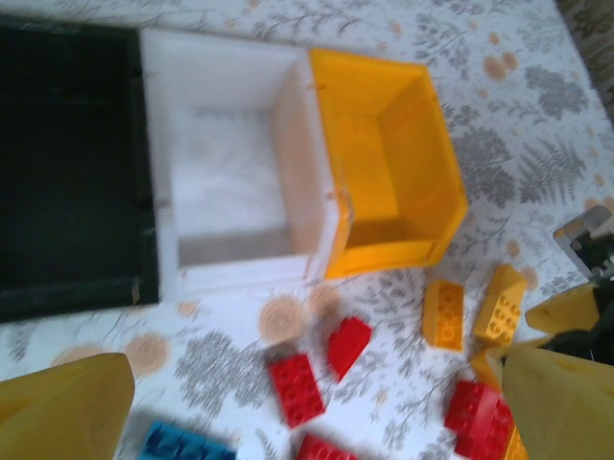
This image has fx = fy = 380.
which direction does the orange-yellow bin at pixel <401, 198> need to be dragged to reach the white bin at pixel <247, 213>, right or left? Return JSON.
Answer:
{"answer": "left"}
Toward the white bin at pixel <247, 213>: must the yellow brick at pixel <442, 323> shift left or right in the frame? Return JSON.
Answer:
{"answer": "left"}
To put the white bin at pixel <247, 213> at the yellow brick at pixel <442, 323>, which way in the frame must it move? Answer with up or down. Return JSON.
Answer:
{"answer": "down"}
To reach the yellow brick at pixel <442, 323>, which vertical direction in the picture must the orange-yellow bin at pixel <401, 198> travel? Return JSON.
Answer:
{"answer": "down"}
Would going 0.14 meters forward leave the gripper's fingertips short of the yellow brick at pixel <442, 323>? Return JSON.
Answer:
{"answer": true}
